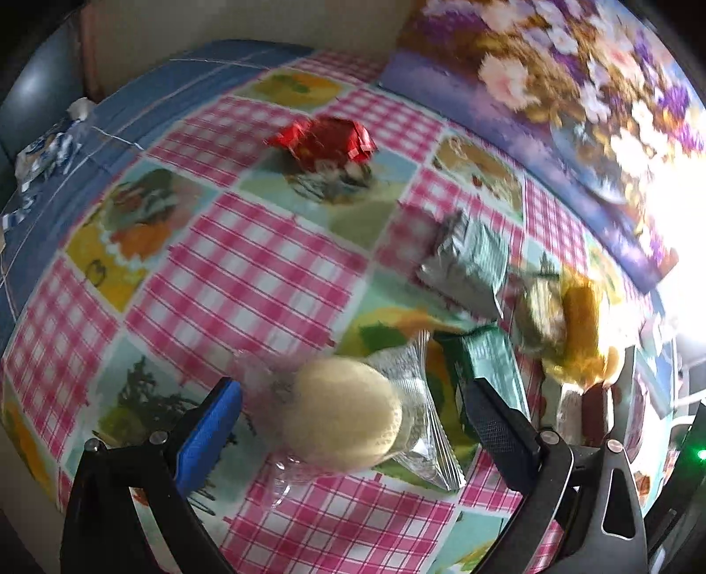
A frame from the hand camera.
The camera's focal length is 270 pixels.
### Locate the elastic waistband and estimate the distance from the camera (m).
I don't see the elastic waistband anywhere in the frame.

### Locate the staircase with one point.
The camera can't see the staircase from here.

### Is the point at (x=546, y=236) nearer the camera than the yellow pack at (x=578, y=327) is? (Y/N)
N

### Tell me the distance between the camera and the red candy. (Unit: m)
0.168 meters

